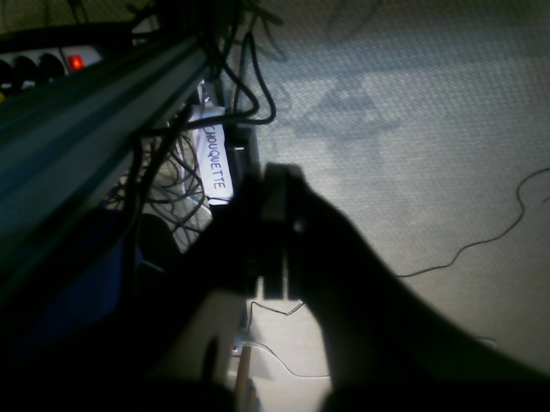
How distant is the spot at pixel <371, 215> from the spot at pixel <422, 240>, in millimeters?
146

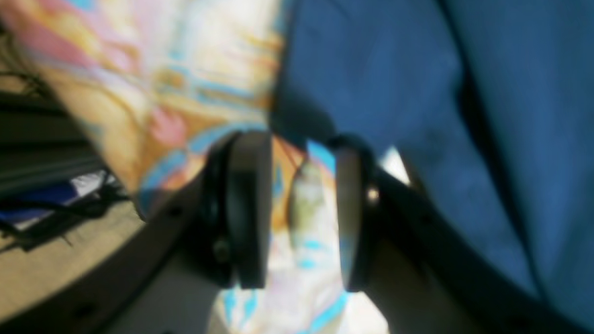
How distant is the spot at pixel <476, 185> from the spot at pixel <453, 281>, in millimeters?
94

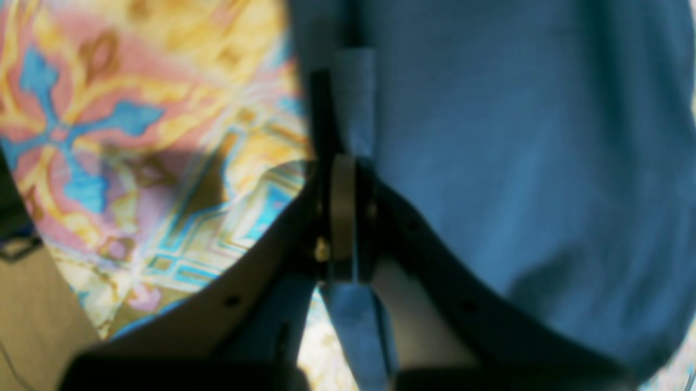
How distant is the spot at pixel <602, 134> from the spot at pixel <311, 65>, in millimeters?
149

